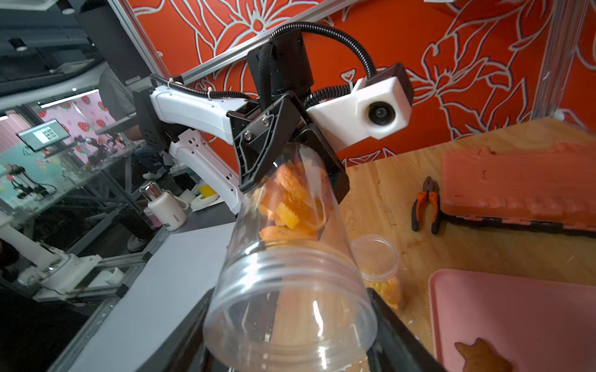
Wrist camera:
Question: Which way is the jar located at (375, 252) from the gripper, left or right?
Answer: Right!

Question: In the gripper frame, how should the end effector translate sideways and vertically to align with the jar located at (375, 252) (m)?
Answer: Go 0.120 m to the right and 0.133 m down.

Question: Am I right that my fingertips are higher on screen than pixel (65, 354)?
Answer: Yes.

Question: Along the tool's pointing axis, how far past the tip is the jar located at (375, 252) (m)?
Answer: The jar located at (375, 252): 0.166 m.

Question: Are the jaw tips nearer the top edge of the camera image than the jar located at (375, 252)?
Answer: No.

